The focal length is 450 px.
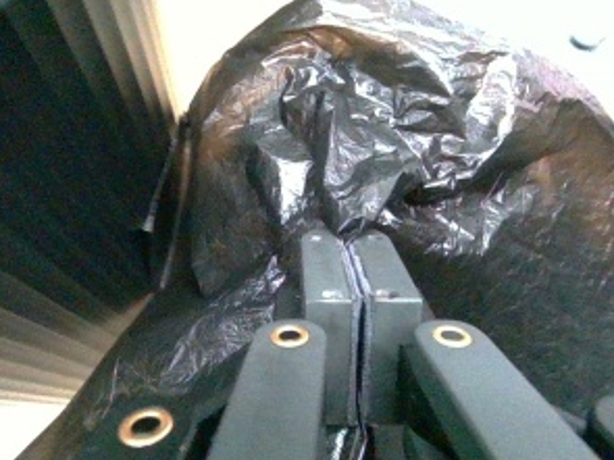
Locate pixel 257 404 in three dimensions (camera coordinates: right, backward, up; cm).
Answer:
(-0.6, -5.8, -2.3)

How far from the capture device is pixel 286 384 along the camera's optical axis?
6.2 cm

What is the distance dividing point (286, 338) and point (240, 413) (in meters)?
0.02

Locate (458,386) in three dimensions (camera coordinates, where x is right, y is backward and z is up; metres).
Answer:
(0.021, -0.062, -0.021)

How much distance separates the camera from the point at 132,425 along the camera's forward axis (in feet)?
0.19

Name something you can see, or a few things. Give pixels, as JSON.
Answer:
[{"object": "black plastic bag", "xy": [485, 196]}]

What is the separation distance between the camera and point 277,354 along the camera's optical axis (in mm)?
69

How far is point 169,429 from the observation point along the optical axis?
2.21 inches

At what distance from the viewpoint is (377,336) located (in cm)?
8.1

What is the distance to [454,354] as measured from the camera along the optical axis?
6.9cm

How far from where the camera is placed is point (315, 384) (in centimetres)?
6.2

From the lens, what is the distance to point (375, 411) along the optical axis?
0.270 feet
